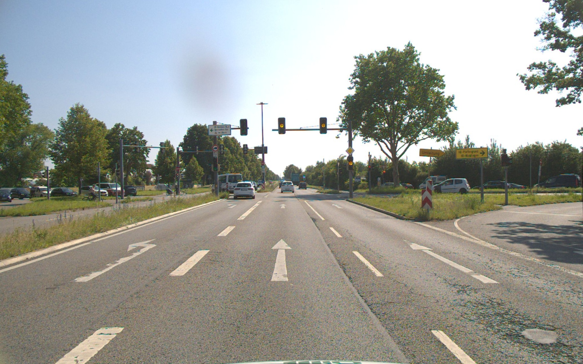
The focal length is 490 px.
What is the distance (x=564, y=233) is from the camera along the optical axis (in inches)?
604

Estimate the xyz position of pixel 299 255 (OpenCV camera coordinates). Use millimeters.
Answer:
(69, 1569, 10602)

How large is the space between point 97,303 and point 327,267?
421 centimetres

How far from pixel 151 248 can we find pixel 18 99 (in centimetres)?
4925

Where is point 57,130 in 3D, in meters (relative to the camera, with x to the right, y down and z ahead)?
(-26.33, -5.06, 54.09)

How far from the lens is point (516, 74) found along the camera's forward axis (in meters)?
24.0

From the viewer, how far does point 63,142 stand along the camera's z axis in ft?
176

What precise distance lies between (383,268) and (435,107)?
152 feet

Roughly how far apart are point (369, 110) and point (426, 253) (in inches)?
1758

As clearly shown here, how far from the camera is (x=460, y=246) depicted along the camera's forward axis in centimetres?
1213

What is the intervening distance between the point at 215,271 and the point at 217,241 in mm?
4257

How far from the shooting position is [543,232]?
51.1 ft

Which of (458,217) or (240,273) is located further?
(458,217)

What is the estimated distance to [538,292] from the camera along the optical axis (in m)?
7.03

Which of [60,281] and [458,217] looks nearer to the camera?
[60,281]

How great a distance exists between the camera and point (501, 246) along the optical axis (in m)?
12.2

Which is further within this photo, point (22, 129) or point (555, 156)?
point (555, 156)

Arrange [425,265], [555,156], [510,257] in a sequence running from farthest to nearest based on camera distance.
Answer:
1. [555,156]
2. [510,257]
3. [425,265]

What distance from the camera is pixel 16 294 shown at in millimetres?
6842

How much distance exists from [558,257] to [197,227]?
10.9 metres

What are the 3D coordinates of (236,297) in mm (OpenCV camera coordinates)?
(-815, 1524, 6632)

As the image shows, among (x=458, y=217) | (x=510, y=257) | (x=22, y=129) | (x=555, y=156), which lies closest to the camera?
(x=510, y=257)

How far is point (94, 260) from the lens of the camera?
391 inches
